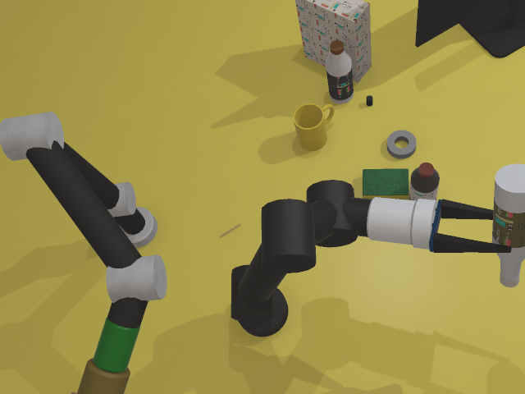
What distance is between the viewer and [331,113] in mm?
1458

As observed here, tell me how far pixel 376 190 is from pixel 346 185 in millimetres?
331

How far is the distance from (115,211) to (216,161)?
31.0 centimetres

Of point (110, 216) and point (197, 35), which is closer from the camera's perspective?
point (110, 216)

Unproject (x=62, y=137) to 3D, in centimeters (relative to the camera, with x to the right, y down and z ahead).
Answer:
(-32.8, -9.8, 102.5)

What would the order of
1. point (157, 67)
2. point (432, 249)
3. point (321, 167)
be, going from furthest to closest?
point (157, 67)
point (321, 167)
point (432, 249)

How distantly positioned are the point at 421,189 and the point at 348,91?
0.330 meters

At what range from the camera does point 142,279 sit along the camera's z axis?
3.094ft

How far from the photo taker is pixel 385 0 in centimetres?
163.6

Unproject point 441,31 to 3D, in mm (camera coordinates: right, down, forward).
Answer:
(408, -376, 1420)

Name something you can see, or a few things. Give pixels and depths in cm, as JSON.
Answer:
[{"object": "bottle", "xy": [509, 221], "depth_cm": 89.8}]

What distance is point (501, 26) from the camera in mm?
1525

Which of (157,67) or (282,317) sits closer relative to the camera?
(282,317)

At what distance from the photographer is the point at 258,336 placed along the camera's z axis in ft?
4.229

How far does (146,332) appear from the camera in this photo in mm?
1344

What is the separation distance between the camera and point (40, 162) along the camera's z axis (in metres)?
0.972

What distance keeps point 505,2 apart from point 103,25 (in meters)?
1.078

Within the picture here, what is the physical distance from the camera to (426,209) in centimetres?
97.3
